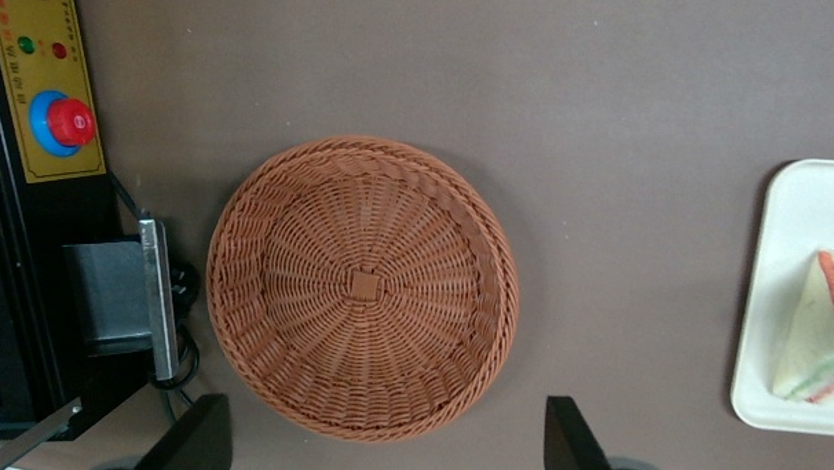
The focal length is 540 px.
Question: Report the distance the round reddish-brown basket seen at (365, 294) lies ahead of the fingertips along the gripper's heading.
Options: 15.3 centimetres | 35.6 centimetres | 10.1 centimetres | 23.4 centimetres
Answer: 35.6 centimetres

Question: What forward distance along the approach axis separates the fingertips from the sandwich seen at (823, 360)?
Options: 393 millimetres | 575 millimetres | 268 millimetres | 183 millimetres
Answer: 268 millimetres

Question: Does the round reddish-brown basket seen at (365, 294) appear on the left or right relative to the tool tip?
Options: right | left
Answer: left

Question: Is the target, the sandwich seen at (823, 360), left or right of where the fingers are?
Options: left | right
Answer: right

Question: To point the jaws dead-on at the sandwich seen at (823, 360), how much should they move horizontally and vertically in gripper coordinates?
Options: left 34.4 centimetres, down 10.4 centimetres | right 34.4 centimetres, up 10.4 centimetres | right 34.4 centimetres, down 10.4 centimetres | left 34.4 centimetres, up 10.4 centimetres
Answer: right 34.4 centimetres, down 10.4 centimetres

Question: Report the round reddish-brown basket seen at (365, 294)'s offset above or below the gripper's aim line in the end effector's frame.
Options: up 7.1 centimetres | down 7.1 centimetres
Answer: down 7.1 centimetres

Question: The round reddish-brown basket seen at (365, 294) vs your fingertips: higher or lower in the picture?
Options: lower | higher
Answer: higher

